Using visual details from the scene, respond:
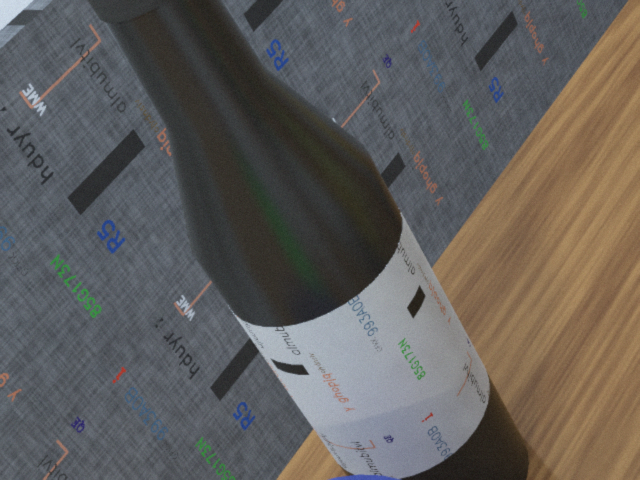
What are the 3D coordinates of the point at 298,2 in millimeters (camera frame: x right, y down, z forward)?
(-14, -159, 809)

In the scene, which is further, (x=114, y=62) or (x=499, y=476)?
(x=114, y=62)

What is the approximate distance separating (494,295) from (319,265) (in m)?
0.17

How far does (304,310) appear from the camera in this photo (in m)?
0.34

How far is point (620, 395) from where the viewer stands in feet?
1.40

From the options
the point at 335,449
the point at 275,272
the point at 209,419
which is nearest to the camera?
the point at 275,272

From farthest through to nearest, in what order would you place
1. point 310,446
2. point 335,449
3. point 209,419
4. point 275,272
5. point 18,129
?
point 209,419 > point 18,129 > point 310,446 > point 335,449 > point 275,272

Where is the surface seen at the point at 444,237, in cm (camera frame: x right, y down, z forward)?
(9.8, -0.2, 95.3)

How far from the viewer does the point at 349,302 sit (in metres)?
0.34

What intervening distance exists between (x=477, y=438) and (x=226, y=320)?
1.386ft

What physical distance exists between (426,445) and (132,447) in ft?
1.34

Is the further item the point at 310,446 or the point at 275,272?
the point at 310,446

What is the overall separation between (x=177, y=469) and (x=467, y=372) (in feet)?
1.43

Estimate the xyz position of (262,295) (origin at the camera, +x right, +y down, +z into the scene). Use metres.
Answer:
(-0.016, 0.016, 0.342)

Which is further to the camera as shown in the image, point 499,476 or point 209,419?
point 209,419

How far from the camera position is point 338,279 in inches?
13.38

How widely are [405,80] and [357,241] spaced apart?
1.876 ft

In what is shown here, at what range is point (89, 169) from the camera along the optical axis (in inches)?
27.83

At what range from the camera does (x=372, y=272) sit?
34.5cm

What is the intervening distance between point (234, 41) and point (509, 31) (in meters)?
0.69

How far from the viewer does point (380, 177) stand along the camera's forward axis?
1.163 feet

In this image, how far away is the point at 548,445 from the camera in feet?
1.40

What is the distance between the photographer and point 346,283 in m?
0.34
